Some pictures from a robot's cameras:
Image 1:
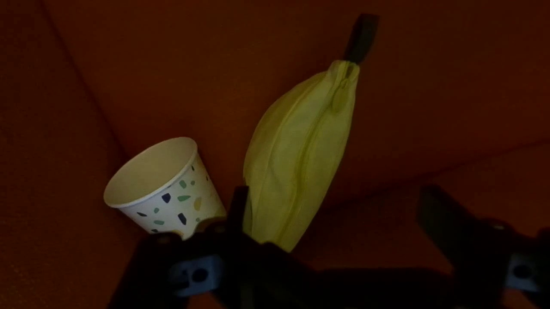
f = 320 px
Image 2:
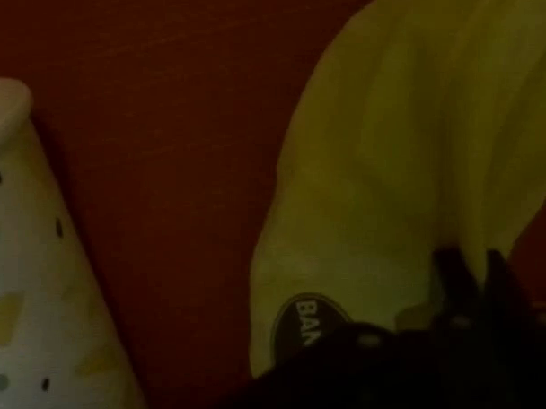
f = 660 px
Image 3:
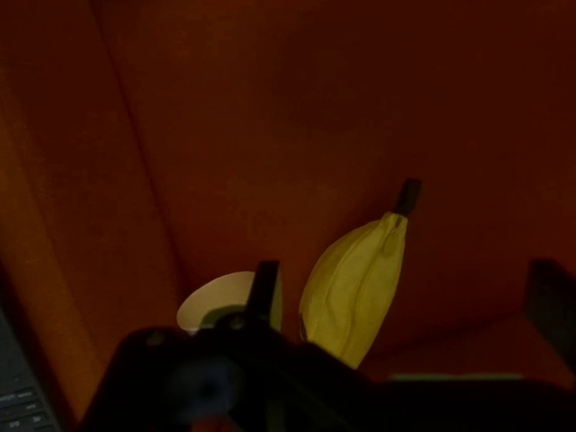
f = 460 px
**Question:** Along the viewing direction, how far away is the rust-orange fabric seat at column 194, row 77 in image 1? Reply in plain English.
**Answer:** Maybe 30.0cm.

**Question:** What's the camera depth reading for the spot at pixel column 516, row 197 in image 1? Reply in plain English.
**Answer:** It's 33.7cm away.

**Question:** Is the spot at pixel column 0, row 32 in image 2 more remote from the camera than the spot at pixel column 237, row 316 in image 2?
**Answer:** Nope.

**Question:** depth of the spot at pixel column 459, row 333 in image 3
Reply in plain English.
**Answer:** 52.4cm or so.

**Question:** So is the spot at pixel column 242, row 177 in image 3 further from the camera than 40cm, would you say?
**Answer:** Yep.

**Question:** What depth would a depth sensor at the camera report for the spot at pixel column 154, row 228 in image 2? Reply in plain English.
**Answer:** 22.3cm, roughly.

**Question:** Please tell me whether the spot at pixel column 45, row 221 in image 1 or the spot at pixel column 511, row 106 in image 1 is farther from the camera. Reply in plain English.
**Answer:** Probably the spot at pixel column 511, row 106 in image 1.

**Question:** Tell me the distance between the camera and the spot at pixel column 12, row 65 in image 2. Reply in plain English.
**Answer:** It's 20.3cm away.

